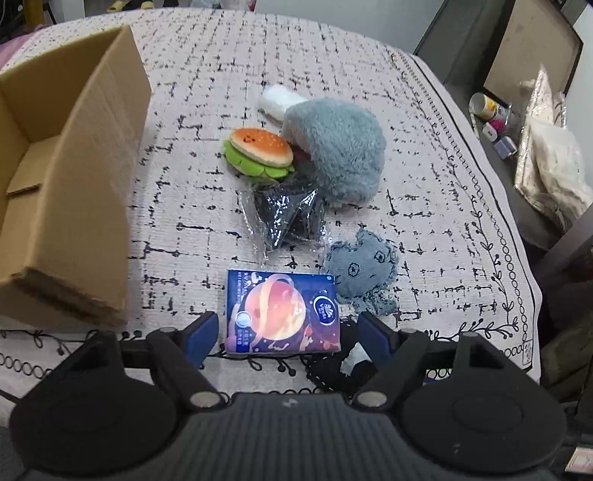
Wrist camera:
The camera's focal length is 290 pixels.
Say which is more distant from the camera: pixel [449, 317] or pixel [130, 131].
Pixel [449, 317].
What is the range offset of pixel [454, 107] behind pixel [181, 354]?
0.346 metres.
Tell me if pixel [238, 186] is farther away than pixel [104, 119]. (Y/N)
Y.
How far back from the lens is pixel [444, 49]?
1.049 metres.
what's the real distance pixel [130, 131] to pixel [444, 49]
1.523 metres.
